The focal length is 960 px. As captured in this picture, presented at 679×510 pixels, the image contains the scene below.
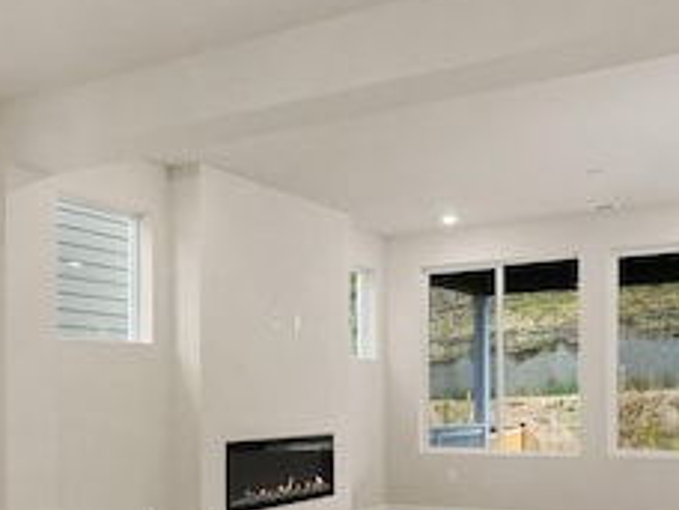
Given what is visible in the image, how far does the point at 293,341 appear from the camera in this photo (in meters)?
7.84

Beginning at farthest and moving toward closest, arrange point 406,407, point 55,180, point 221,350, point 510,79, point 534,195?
point 406,407 → point 534,195 → point 221,350 → point 55,180 → point 510,79

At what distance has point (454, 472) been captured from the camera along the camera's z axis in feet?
31.5

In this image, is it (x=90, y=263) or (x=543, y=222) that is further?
(x=543, y=222)

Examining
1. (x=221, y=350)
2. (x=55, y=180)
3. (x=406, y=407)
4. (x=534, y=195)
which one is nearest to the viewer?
(x=55, y=180)

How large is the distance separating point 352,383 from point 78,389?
380 cm

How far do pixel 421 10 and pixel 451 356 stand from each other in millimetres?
6253

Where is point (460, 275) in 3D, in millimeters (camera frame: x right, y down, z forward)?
(1216, 244, 10041)

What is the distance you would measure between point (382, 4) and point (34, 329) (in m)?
2.71

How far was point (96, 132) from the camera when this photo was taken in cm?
500

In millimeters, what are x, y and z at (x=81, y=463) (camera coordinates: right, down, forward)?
(-1655, 1337, 5894)

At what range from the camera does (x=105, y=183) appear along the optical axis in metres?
6.34

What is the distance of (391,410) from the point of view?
32.7 ft

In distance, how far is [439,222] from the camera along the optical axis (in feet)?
31.0

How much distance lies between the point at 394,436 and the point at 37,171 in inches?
219

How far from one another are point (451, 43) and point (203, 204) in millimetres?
3216

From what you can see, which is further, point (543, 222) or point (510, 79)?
point (543, 222)

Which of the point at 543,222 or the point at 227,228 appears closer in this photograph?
the point at 227,228

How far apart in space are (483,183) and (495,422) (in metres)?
2.94

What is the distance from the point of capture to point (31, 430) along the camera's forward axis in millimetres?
5250

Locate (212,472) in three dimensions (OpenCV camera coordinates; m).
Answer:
(-0.92, 1.57, 6.69)

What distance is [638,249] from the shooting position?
9.13 m

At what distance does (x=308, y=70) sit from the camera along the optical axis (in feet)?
14.2
